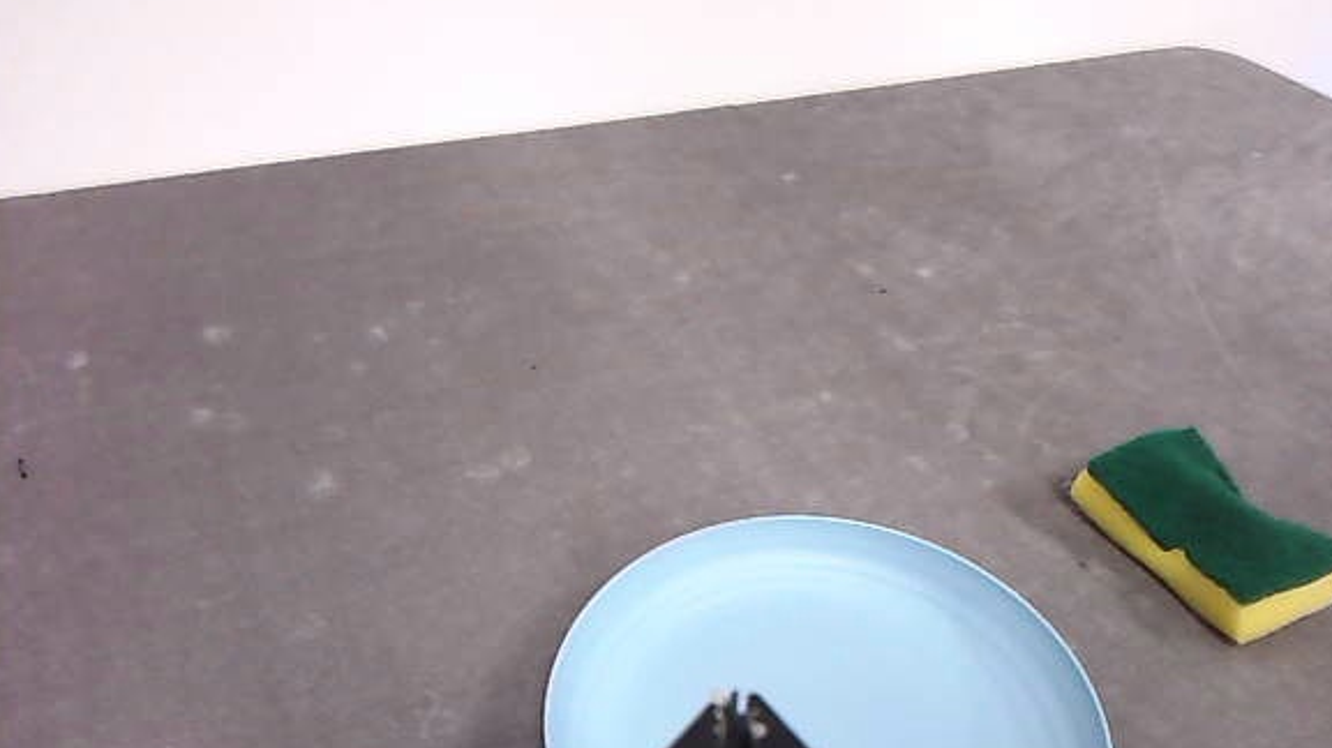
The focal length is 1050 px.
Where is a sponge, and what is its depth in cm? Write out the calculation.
Position in the image: (1252, 573)
Edges: (1170, 585), (1239, 492)
Apparent size = √((1239 - 1170)² + (585 - 492)²) = 116 px
Actual size ≈ 5.1 cm
Depth = focal length · actual size / apparent size = 1050 · 5.1 / 116 = 46.2 cm
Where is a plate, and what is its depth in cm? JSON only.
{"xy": [850, 622], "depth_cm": 43.6}
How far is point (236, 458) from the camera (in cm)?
48.8
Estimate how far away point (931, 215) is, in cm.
74.0
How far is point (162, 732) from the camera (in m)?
0.375
